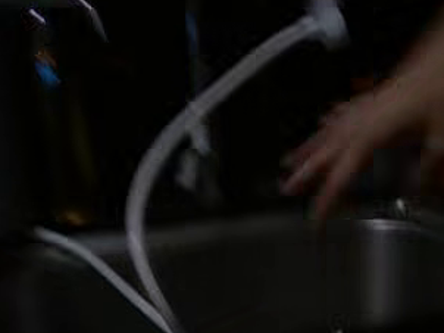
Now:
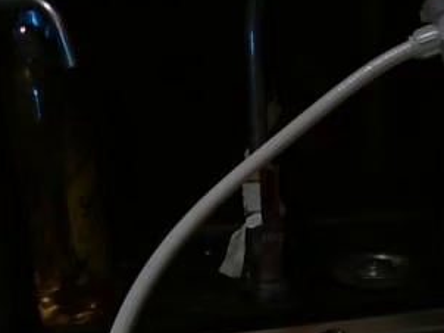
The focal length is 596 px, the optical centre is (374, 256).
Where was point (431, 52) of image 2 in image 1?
[315, 37]
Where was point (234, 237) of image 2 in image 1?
[189, 163]
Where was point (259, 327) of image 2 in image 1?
[207, 219]
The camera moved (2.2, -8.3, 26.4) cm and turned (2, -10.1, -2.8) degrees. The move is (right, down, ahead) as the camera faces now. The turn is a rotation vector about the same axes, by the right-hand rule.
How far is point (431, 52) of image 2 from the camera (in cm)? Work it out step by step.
In image 1: (315, 37)
Lens distortion: small
Corrected for the turn = (315, 37) rotated by (-2, 10.1, 2.8) degrees = (431, 60)
Shift in y = 60 - 52 = 8 px, too small to triangulate
Depth: about 39.5 cm
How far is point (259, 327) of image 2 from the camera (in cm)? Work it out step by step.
In image 1: (207, 219)
Lens distortion: small
Corrected for the turn = (207, 219) rotated by (-2, 10.1, 2.8) degrees = (318, 235)
Shift in y = 235 - 327 = -92 px
Pixels from centre = 235 - 256 = -21 px
Depth = (focal length * move down - pixels from centre * move ahead) / shift = (596 * (-8.3) - (-21) * 26.4) / (-92) = (-4946.8 - (-554.4)) / (-92) = -4392.4 / (-92) = 47.7 cm
